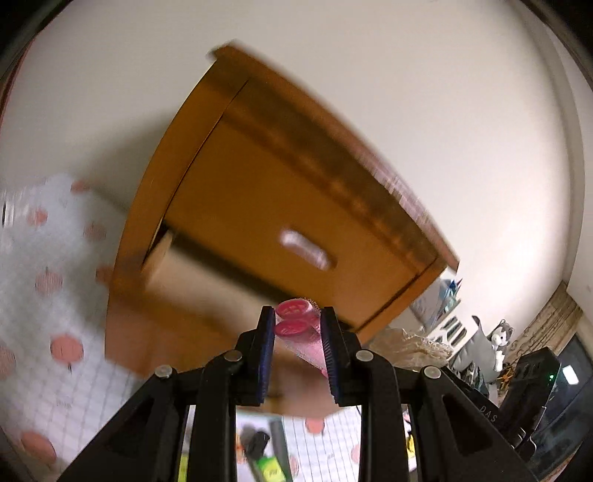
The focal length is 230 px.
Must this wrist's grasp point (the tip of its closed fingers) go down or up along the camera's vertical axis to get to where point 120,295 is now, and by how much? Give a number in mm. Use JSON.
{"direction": "down", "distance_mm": 32}

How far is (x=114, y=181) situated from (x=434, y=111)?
3.451 ft

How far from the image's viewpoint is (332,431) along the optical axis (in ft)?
1.57

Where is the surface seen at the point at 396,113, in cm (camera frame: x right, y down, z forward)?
(29.9, -41.8, 53.3)

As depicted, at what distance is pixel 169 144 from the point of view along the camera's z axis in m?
0.21

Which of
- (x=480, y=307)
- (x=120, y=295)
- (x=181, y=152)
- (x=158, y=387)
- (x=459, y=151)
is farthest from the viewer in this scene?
(x=480, y=307)

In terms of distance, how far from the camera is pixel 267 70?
0.17m

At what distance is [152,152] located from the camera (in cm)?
51.4

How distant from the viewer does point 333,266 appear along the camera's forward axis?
0.33 meters

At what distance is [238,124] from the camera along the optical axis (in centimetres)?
21.3

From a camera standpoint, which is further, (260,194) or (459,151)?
(459,151)

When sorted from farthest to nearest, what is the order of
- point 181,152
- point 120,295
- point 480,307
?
point 480,307
point 120,295
point 181,152

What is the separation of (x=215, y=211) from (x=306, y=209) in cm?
11.3

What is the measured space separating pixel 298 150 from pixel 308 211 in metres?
0.08

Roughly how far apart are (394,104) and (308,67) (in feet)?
0.90

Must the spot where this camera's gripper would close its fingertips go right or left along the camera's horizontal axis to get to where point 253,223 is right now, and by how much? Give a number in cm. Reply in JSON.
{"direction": "left", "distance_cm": 5.2}

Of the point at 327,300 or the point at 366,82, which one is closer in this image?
the point at 327,300

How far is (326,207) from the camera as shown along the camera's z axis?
280mm

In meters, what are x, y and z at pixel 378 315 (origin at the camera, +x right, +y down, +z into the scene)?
(0.155, 0.113, 0.394)

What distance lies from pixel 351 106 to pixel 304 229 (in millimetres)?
456

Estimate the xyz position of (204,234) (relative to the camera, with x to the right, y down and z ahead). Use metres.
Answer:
(-0.117, -0.026, 0.277)

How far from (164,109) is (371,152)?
22.97 inches

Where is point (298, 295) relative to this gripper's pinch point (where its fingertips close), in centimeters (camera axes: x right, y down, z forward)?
(0.5, 2.9, 21.8)

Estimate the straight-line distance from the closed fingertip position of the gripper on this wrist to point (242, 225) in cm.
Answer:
17.7

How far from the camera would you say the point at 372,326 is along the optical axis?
40.8 centimetres

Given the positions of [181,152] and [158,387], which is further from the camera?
[181,152]

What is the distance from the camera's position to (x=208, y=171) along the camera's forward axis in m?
0.24
